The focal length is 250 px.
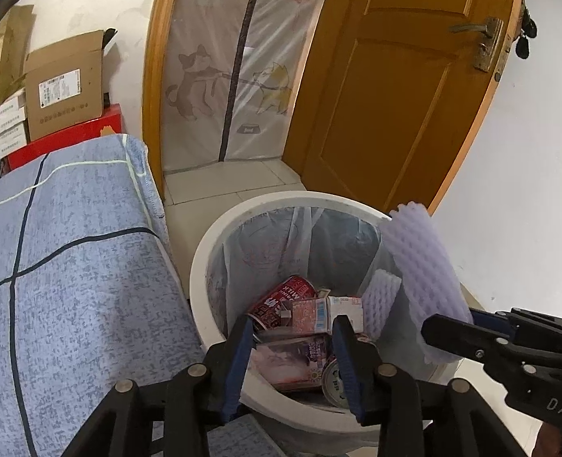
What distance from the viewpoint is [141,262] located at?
0.171 metres

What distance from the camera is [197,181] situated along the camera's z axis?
123.3 centimetres

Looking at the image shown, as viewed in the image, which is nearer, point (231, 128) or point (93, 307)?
point (93, 307)

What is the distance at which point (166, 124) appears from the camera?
3.487 ft

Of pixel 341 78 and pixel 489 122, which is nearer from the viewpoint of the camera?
pixel 489 122

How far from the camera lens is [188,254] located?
870 millimetres

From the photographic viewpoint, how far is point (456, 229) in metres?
0.889

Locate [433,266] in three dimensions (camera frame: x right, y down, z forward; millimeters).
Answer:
(92, 21, 131)

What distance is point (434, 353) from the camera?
0.109 m

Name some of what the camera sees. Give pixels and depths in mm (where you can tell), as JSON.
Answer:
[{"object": "purple foam net sleeve", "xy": [424, 265]}, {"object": "blue checked cloth", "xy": [51, 257]}, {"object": "white trash bin", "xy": [202, 265], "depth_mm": 178}, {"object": "orange door", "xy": [399, 92], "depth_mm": 659}]

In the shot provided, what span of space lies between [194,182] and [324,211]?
1066 millimetres

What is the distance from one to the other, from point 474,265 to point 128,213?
45.75 inches

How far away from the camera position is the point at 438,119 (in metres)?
0.535

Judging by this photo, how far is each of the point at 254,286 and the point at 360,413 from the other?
234 mm

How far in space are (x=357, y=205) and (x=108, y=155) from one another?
1.136 ft

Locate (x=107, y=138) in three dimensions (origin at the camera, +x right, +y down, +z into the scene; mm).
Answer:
(-287, -157, 327)

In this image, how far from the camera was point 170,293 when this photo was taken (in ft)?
0.525

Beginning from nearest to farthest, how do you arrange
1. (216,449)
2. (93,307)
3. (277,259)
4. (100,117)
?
(216,449) → (93,307) → (277,259) → (100,117)
